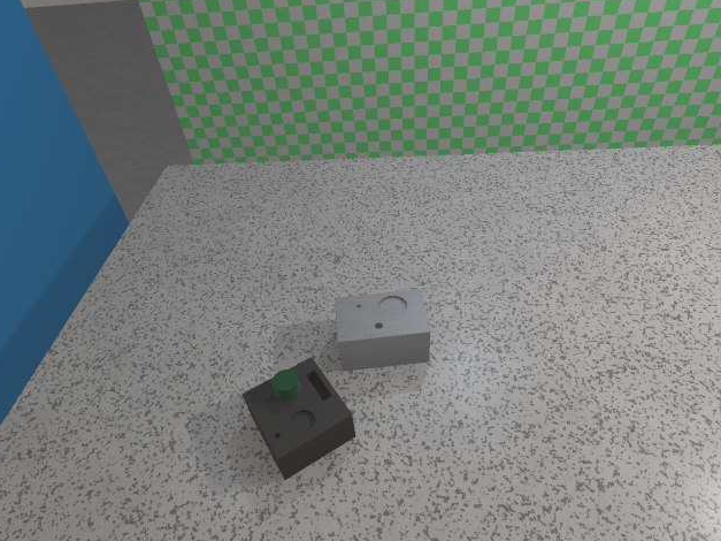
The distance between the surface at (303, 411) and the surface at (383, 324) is 116 mm.
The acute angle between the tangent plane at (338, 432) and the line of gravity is 0 deg.
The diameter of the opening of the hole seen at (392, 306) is 30 mm.
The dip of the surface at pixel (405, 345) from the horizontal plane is 90 deg.
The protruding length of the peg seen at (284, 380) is 16 mm.
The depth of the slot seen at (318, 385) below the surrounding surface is 18 mm.
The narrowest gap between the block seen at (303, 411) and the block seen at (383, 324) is 26 mm.
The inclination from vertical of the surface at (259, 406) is 90 deg.
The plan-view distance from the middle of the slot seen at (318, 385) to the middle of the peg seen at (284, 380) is 28 mm.
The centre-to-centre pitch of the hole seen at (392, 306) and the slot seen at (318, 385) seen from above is 112 mm.
